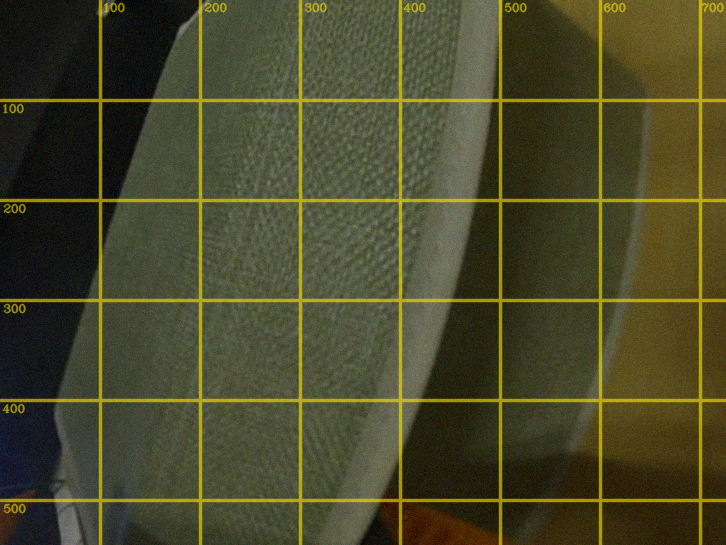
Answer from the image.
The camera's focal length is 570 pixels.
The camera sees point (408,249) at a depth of 10.8 centimetres.
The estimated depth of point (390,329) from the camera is 10.7 centimetres.
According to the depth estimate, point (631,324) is 23.3 centimetres from the camera.
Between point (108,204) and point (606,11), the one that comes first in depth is point (606,11).
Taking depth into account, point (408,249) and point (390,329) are 1.7 centimetres apart.
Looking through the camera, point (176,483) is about 11.2 centimetres away.
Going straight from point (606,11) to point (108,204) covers 89.5 centimetres.
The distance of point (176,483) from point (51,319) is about 93.0 centimetres.
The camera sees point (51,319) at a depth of 89.4 centimetres.
